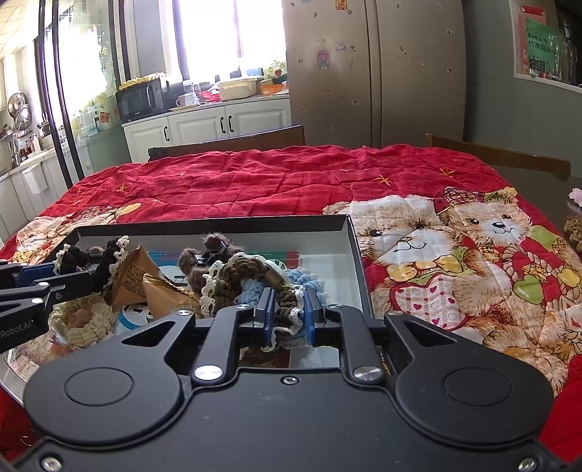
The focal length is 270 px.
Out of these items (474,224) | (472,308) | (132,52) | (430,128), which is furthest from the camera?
(132,52)

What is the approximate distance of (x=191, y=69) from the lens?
1894mm

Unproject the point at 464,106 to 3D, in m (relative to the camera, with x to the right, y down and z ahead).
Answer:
(0.896, -0.626, 1.075)

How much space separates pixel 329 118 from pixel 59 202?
1163 millimetres

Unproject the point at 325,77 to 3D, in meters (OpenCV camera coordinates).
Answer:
(0.169, -0.714, 1.129)

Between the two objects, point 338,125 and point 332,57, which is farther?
point 338,125

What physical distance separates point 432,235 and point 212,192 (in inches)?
11.87

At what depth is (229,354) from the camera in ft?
0.206

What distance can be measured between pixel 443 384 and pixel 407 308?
148 mm

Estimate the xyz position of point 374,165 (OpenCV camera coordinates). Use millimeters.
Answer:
(139, -105, 424)

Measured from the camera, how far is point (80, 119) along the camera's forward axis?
1.445 m

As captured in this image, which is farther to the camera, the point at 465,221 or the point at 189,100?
the point at 189,100

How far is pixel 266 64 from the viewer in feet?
5.713

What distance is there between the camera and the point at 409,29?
92.6 cm

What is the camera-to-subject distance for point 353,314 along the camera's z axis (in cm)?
8.7

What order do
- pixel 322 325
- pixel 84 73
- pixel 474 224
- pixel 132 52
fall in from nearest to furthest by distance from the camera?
pixel 322 325, pixel 474 224, pixel 84 73, pixel 132 52

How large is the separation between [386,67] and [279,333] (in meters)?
1.307

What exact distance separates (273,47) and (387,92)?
1124 millimetres

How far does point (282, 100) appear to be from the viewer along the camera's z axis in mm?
1548

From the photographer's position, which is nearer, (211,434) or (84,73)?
(211,434)

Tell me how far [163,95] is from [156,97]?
5.5 cm

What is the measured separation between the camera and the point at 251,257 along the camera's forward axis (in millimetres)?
194

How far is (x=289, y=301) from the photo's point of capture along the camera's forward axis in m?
0.165
